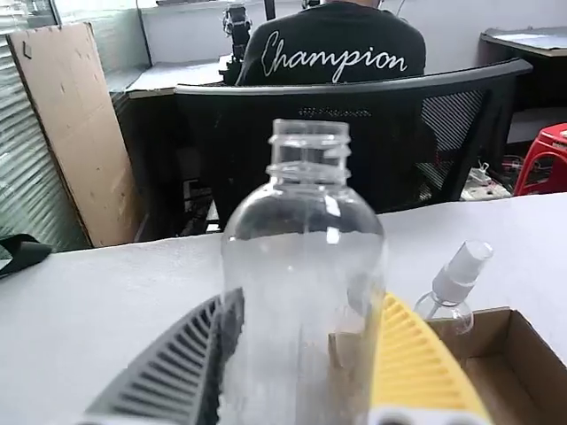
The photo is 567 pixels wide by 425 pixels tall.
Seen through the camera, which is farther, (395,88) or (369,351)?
(395,88)

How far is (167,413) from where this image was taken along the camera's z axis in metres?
0.10

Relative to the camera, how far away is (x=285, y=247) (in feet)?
0.39

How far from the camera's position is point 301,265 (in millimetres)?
119

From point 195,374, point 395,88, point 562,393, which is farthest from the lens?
point 395,88

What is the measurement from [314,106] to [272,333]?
1.425 feet

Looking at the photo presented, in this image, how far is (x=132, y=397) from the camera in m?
0.10

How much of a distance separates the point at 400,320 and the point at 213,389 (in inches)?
2.41

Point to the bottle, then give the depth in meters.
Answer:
[301,266], 0.119 meters

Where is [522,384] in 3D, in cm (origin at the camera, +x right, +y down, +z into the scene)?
(18.8, 13.4, 30.8)

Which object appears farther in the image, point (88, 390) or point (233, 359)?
point (88, 390)

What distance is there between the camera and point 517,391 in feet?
0.99

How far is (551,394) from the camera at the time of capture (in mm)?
284

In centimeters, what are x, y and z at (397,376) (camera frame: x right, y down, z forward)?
(3.2, 4.5, 10.9)

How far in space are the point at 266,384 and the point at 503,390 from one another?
266 millimetres

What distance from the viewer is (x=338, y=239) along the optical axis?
0.395 ft

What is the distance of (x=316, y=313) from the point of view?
120 millimetres

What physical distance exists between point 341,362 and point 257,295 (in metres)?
0.03
